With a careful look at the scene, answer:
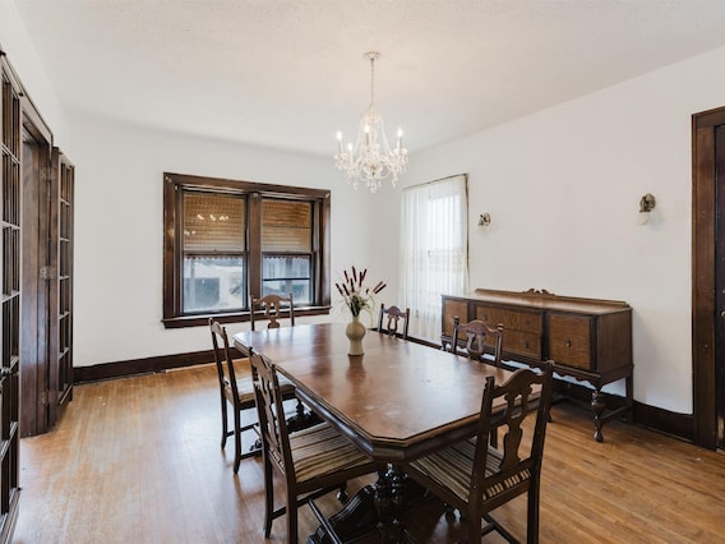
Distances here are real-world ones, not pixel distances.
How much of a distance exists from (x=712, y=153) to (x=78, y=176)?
5.69 metres

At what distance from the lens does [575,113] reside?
361 cm

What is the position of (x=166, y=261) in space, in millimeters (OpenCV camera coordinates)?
(-2304, -128, 4707)

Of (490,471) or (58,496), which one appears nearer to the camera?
(490,471)

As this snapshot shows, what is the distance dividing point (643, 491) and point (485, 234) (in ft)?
9.19

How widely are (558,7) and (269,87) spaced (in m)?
2.20

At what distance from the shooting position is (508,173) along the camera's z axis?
424 centimetres

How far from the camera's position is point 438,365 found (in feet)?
7.40

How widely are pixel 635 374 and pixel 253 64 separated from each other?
3869 millimetres

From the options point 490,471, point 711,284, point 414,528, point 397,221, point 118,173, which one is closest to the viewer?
point 490,471

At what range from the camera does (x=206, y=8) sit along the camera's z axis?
7.60 feet

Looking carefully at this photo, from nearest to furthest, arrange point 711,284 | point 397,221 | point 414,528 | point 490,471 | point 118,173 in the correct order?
point 490,471
point 414,528
point 711,284
point 118,173
point 397,221

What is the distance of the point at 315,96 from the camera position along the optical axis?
139 inches

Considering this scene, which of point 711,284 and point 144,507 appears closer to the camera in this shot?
point 144,507

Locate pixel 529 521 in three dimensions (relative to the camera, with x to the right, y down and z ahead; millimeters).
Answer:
(724, 1083, 1714)

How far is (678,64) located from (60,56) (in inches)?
179

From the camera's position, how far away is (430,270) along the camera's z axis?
5.26 meters

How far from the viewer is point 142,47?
2757 millimetres

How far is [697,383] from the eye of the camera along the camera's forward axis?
2852mm

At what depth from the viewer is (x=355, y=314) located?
2.47m

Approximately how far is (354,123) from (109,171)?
2749 millimetres

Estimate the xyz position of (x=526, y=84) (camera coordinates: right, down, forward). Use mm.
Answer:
(1378, -1569, 3312)

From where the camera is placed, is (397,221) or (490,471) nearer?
(490,471)
